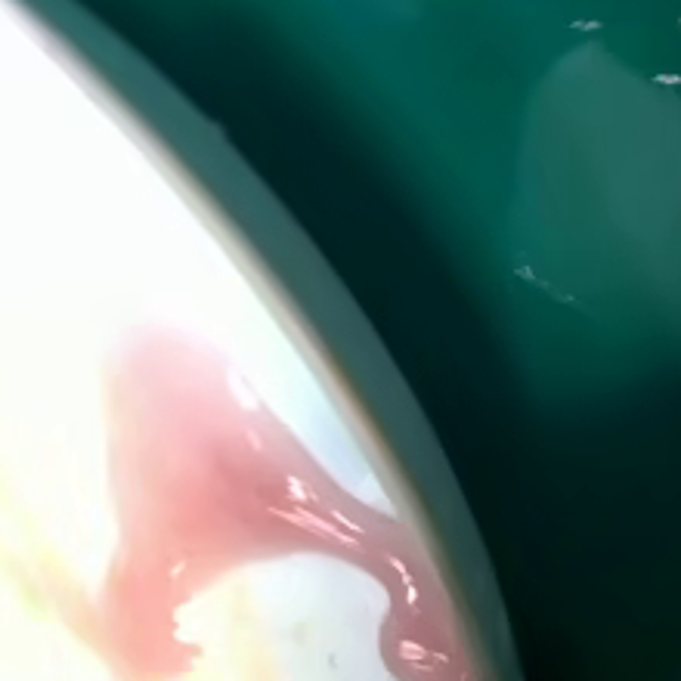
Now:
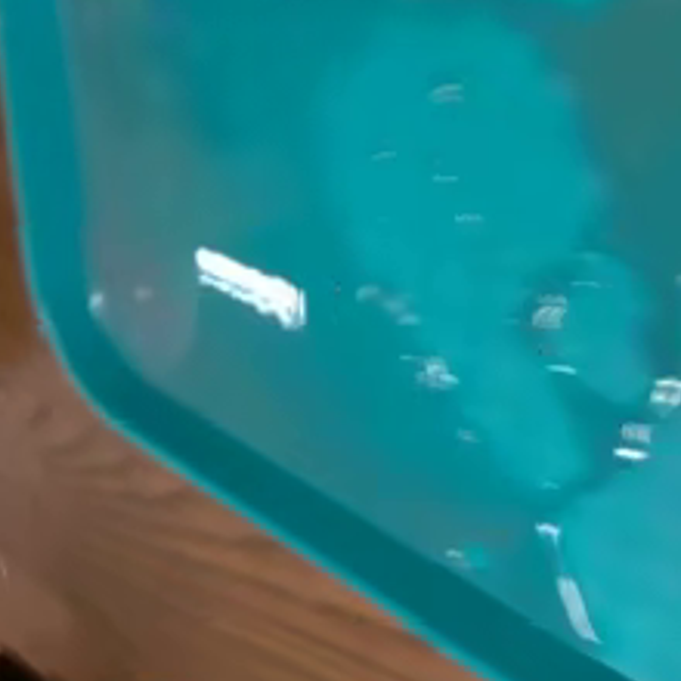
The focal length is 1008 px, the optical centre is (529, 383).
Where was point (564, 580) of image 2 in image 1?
out of view
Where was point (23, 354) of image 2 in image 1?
out of view
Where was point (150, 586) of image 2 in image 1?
out of view
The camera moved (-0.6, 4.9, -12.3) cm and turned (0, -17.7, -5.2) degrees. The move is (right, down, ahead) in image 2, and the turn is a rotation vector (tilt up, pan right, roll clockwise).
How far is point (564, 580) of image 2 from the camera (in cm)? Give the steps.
In image 1: out of view, so can't triangulate
Estimated depth ≈ 27.1 cm
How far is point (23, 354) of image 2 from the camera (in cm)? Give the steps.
In image 1: out of view, so can't triangulate
Estimated depth ≈ 42.1 cm
